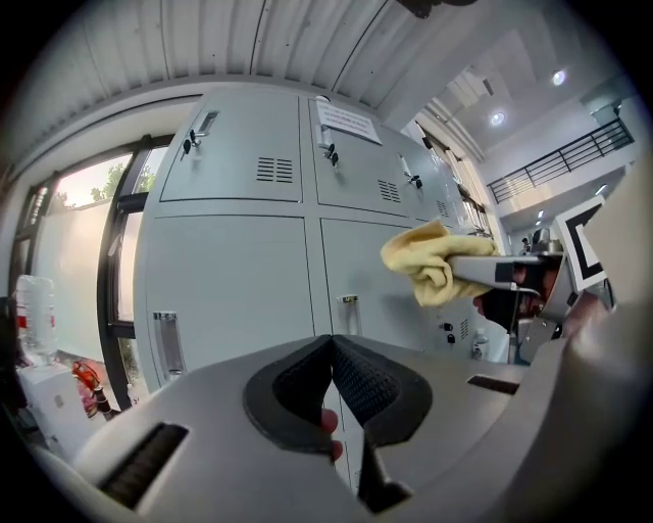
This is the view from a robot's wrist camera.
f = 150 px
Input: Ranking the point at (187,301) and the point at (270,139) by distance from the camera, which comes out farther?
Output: the point at (270,139)
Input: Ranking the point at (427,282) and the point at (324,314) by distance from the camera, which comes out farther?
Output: the point at (324,314)
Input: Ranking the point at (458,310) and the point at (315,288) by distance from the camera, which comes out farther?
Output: the point at (458,310)
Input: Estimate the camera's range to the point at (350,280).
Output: 0.275 meters
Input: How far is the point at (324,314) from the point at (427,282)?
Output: 0.159 meters
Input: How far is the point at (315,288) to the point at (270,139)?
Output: 0.330 meters
